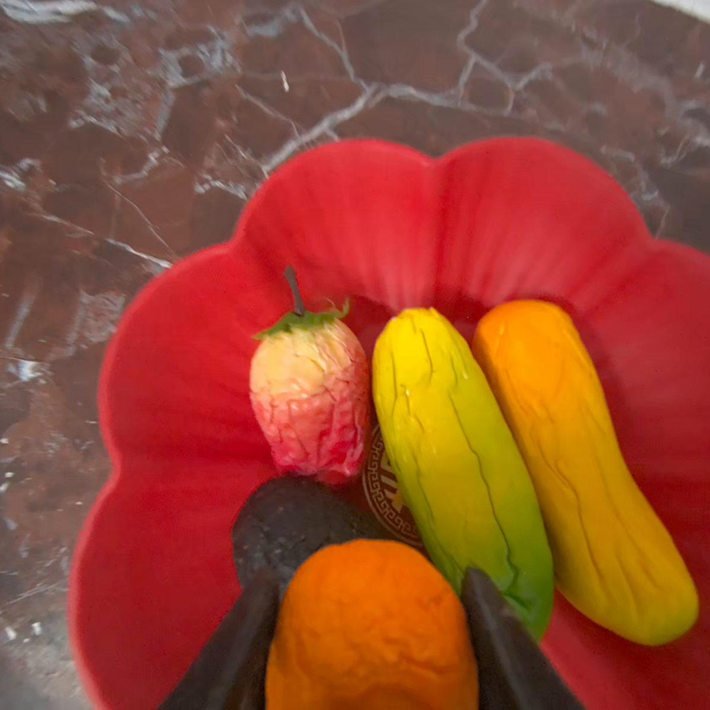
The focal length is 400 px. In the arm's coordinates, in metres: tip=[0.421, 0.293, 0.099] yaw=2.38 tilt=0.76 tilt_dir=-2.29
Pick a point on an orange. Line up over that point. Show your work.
Orange: at (370, 646)
Spot straight below the gripper: (362, 584)
Error right in the image ≈ 0.003 m
Error up in the image ≈ -0.005 m
Image right, in the arm's axes = (cos(yaw), sin(yaw)) = (cos(2.38), sin(2.38)) = (-0.724, 0.690)
Image up, in the arm's axes = (-sin(yaw), cos(yaw)) = (-0.690, -0.724)
Move = error right * image right + error up * image up = 0.003 * (-0.724, 0.690) + (-0.005) * (-0.690, -0.724) = (0.001, 0.006) m
Goal = tip + move = (0.421, 0.293) + (0.001, 0.006) = (0.422, 0.299) m
Length of the move = sqrt(0.001^2 + 0.006^2) = 0.006 m
Lined up before the move (within 0.02 m)? 0.006 < 0.02, so yes
